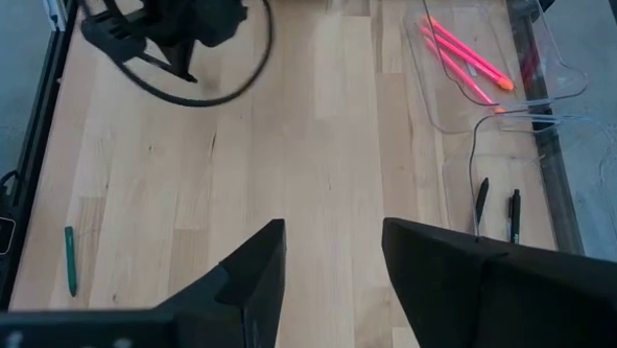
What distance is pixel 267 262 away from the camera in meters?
0.072

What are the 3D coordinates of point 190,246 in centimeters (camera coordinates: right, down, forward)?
(-15.5, 9.5, 44.0)

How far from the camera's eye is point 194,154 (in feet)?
1.563

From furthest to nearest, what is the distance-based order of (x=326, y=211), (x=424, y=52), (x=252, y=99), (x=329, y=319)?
1. (x=424, y=52)
2. (x=252, y=99)
3. (x=326, y=211)
4. (x=329, y=319)

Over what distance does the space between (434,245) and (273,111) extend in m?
0.446

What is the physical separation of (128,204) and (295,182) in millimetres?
228

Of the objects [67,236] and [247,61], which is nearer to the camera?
[67,236]

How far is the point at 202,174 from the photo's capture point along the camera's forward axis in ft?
1.539

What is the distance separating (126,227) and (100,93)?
20.8cm

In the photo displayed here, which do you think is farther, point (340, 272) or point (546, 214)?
point (546, 214)

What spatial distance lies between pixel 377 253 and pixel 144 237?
30.9 centimetres

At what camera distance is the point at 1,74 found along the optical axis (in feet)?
4.505

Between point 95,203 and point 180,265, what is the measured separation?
0.146 metres

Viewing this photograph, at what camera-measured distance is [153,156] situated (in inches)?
18.60

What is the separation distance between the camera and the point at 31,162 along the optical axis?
0.455 m

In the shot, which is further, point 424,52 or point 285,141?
point 424,52

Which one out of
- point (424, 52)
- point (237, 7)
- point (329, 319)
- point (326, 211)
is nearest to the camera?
point (237, 7)

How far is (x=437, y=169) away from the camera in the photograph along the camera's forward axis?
490 mm

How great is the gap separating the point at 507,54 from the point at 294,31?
0.354 meters

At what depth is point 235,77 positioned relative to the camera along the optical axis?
514mm

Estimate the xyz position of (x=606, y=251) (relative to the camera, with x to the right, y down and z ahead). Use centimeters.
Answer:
(41.2, 10.7, 45.9)

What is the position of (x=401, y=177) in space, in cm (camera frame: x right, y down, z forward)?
(13.3, 0.4, 48.4)

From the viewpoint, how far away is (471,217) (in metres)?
0.472
